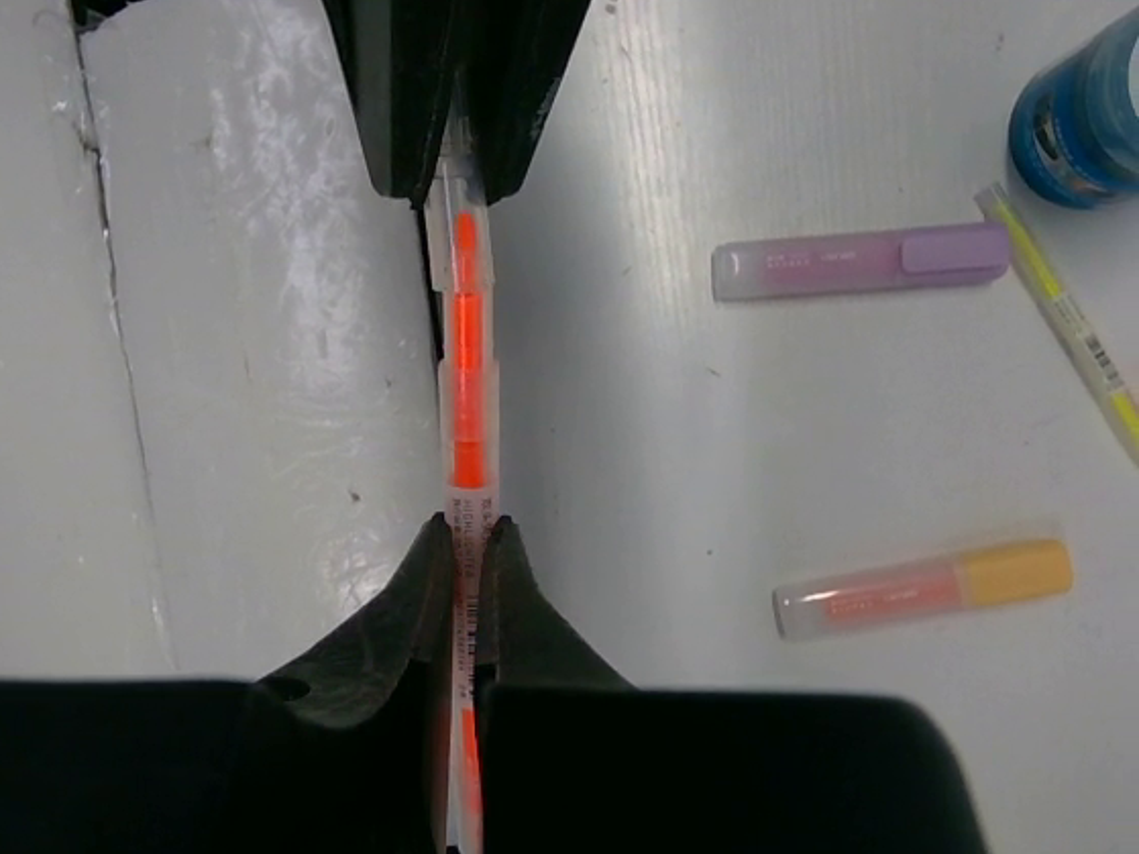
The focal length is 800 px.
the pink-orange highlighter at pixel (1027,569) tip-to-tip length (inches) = 4.7
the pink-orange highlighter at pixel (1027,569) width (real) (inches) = 0.9
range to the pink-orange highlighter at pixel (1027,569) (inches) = 12.9
